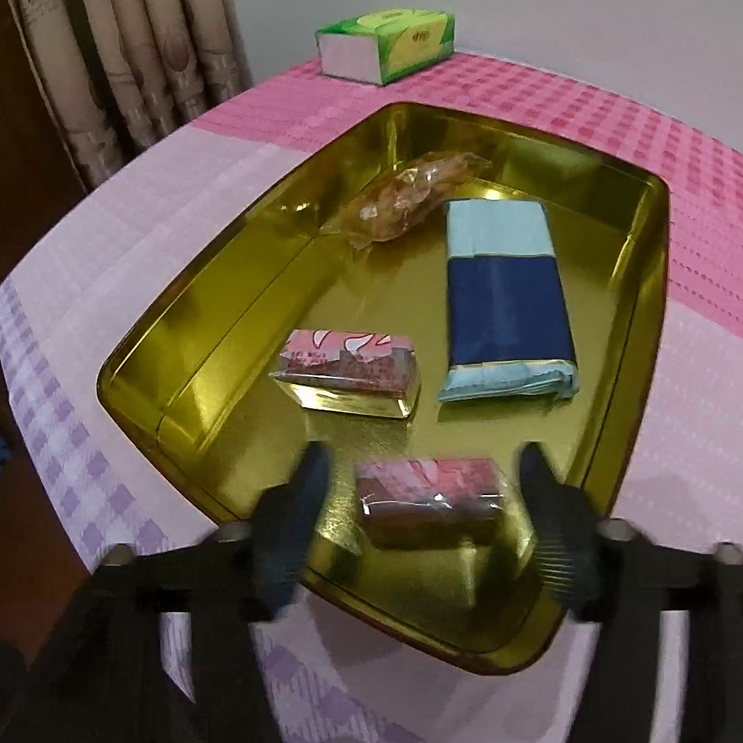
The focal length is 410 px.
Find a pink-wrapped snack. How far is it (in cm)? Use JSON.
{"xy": [351, 366], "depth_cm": 14.3}
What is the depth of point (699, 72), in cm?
28.9
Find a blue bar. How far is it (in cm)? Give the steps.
Pixel: (505, 299)
Endpoints: (447, 300), (564, 300)
Size in the image = 564 - 447 = 117 px
True size ≈ 5.3 cm
Distance = focal length · true size / size in the image = 410 · 5.3 / 117 = 18.6 cm
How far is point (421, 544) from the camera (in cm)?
13.9
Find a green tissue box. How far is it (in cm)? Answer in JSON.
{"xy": [388, 45], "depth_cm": 32.9}
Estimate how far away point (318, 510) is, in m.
0.098
